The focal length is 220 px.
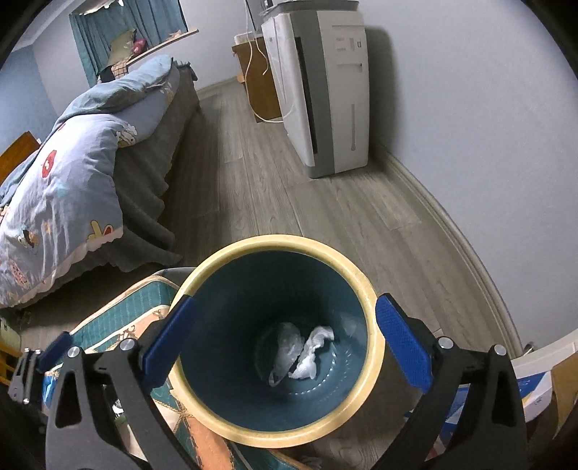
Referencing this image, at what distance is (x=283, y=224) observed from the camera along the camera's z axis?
66.5 cm

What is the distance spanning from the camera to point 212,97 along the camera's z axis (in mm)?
1892

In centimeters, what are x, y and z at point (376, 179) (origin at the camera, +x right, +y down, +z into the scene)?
(31.6, -20.1, 71.6)

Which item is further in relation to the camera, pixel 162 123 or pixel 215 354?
pixel 162 123

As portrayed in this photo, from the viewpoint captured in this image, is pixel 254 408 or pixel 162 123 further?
pixel 162 123

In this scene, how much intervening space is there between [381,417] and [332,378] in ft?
0.488

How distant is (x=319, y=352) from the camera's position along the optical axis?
41.2cm

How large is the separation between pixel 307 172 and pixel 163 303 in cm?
64.1

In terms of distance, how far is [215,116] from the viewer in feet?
4.720

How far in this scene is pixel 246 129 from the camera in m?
1.139

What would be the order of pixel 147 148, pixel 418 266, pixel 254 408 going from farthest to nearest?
pixel 147 148 → pixel 418 266 → pixel 254 408

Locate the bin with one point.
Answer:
(365, 318)

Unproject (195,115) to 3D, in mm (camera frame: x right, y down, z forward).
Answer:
(-762, -1024, 1572)

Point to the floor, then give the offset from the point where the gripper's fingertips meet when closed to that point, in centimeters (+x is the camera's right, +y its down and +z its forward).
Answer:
(325, 203), offset (12.3, -14.3, 55.9)

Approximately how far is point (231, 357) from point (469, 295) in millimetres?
577

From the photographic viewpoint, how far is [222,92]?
1933mm

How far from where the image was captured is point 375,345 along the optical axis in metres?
0.192

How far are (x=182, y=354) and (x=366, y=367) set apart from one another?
0.709ft

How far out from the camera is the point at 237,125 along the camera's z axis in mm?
1210
